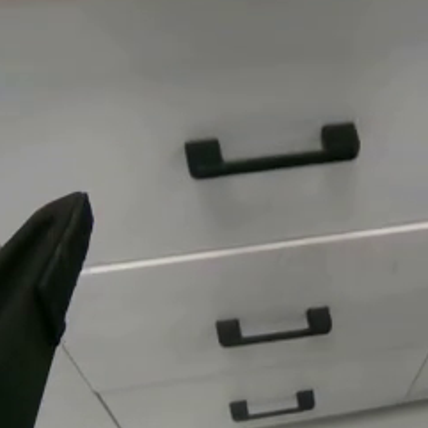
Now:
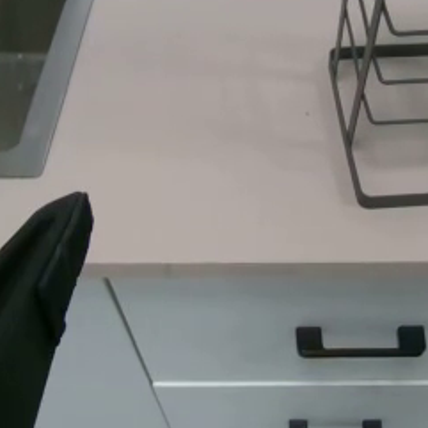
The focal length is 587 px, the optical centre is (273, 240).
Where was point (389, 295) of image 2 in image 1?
[287, 21]
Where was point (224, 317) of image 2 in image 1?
[66, 97]
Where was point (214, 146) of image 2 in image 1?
out of view
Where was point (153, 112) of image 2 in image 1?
out of view
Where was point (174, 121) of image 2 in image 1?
out of view
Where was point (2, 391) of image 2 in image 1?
on the gripper
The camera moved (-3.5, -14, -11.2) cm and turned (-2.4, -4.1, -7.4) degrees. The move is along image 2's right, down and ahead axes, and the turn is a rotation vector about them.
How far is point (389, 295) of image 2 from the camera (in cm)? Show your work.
Match in image 1: (287, 21)
Lens distortion: small
With the camera's turn undone = (287, 21) rotated by (2.4, 4.1, 7.4) degrees = (360, -2)
Disparity in y = -2 - 295 = -297 px
Pixels from centre = -2 - 240 = -242 px
Depth = (focal length × move down - pixels from centre × move ahead) / disparity = (587 × (-14) - (-242) × (-11.2)) / (-297) = (-8218 - 2710.4) / (-297) = -10928.4 / (-297) = 36.8 cm
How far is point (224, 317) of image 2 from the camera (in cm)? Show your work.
Match in image 1: (66, 97)
Lens distortion: small
With the camera's turn undone = (66, 97) rotated by (2.4, 4.1, 7.4) degrees = (131, 51)
Disparity in y = 51 - 317 = -266 px
Pixels from centre = 51 - 240 = -189 px
Depth = (focal length × move down - pixels from centre × move ahead) / disparity = (587 × (-14) - (-189) × (-11.2)) / (-266) = (-8218 - 2116.8) / (-266) = -10334.8 / (-266) = 38.9 cm
